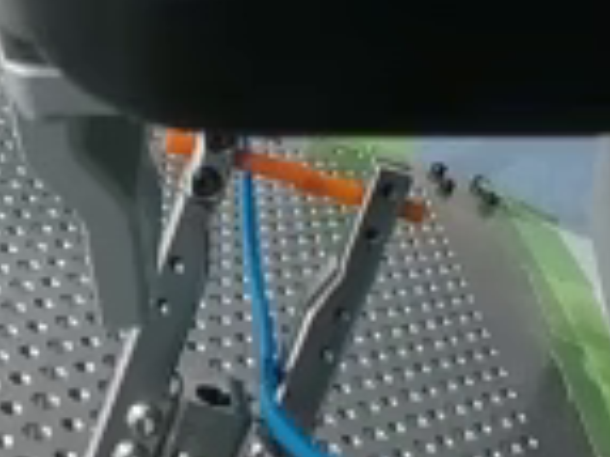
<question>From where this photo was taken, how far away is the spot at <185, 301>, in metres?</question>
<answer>0.188 metres</answer>
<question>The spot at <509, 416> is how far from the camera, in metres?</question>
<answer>0.539 metres</answer>
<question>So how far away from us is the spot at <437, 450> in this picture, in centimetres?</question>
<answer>48.5 centimetres</answer>
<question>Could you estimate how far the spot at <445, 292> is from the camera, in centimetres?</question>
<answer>64.8 centimetres</answer>
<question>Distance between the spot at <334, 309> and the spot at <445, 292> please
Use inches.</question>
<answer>18.1 inches</answer>
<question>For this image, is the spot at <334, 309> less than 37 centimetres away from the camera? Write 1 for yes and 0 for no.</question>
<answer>1</answer>
